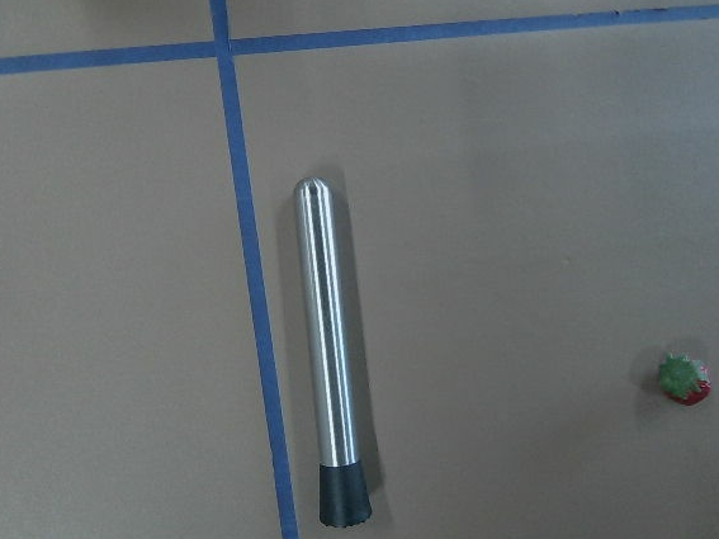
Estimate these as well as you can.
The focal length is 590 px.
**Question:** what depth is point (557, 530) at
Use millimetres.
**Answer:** about 394 millimetres

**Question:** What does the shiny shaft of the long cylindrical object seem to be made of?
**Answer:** Metal, likely stainless steel

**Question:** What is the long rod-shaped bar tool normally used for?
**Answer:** Mashing ingredients for drinks

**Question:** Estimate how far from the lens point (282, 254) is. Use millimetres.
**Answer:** about 368 millimetres

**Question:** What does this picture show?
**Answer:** A silver muddler with a black end and a small strawberry lie on a plain surface marked with blue lines.

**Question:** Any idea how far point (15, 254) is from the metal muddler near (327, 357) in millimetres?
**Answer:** about 193 millimetres

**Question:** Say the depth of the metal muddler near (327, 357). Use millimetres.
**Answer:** about 357 millimetres

